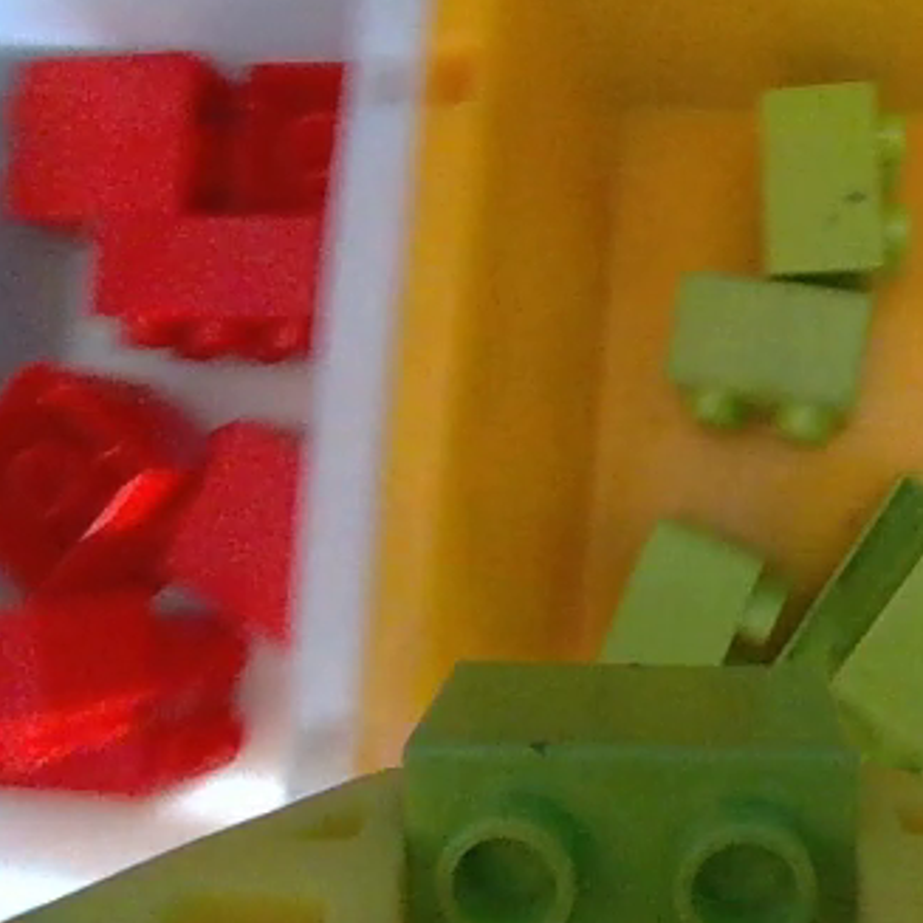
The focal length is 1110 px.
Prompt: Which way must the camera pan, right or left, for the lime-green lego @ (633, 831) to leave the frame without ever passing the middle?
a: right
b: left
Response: b

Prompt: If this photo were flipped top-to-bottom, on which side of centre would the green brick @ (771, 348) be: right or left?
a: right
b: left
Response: a

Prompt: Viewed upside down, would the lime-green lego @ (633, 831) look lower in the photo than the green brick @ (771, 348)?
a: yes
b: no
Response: b

